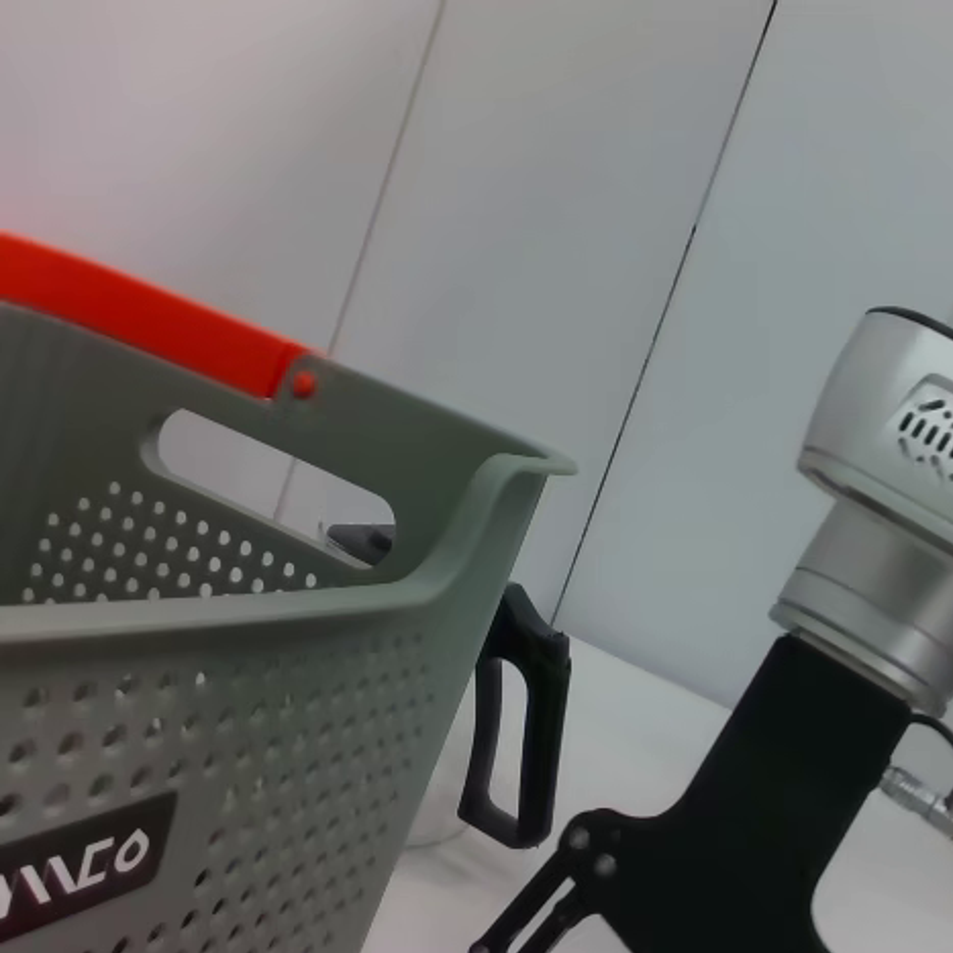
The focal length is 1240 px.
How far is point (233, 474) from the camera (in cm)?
63.2
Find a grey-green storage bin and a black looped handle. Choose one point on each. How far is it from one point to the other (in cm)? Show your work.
Grey-green storage bin: at (229, 694), depth ≈ 26.1 cm
Black looped handle: at (519, 641), depth ≈ 51.7 cm
Gap in the image plane ≈ 4.0 cm
Depth gap = 51.7 - 26.1 = 25.6 cm
Total distance = sqrt(gap in the image plane^2 + depth gap^2) = sqrt(4.0^2 + 25.6^2) = 25.9 cm
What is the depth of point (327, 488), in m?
0.698
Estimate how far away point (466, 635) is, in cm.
36.0
